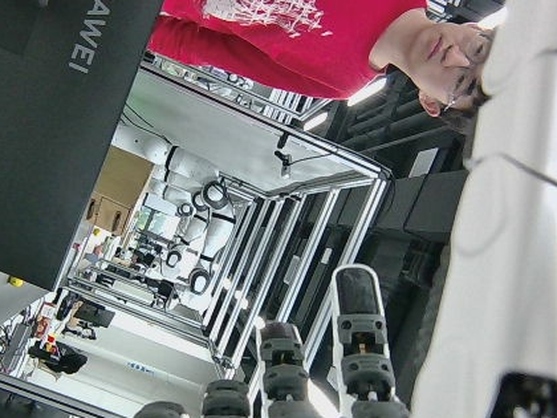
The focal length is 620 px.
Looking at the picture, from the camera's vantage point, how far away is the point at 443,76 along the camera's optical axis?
3.581 feet

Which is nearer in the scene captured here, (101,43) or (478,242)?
(478,242)

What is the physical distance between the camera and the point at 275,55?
3.947ft

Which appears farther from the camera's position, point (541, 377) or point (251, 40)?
point (251, 40)

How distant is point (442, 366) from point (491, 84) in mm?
67

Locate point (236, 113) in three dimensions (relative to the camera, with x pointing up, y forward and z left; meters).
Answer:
(0.329, 2.146, 0.146)

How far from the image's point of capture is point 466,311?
96mm

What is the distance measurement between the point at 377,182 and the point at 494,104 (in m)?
2.104

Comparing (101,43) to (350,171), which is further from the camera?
(350,171)

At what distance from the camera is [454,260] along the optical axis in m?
0.103

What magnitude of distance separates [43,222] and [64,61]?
15.3cm

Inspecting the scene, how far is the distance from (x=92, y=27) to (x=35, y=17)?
5.2 centimetres

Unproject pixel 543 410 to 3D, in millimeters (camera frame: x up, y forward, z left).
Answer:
(-28, 88, -37)

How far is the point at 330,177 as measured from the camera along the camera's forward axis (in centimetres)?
267.1

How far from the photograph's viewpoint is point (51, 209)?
1.911 feet

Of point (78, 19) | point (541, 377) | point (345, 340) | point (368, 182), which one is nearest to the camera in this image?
point (541, 377)

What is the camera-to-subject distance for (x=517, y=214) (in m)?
0.098

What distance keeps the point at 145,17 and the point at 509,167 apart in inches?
20.44

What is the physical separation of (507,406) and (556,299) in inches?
0.67

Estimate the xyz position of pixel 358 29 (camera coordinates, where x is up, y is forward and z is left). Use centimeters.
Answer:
(32.5, 116.0, -14.5)

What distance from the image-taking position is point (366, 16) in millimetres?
1148

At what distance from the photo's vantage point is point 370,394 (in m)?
0.199

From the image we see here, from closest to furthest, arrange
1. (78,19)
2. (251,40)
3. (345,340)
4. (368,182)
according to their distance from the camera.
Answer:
(345,340)
(78,19)
(251,40)
(368,182)
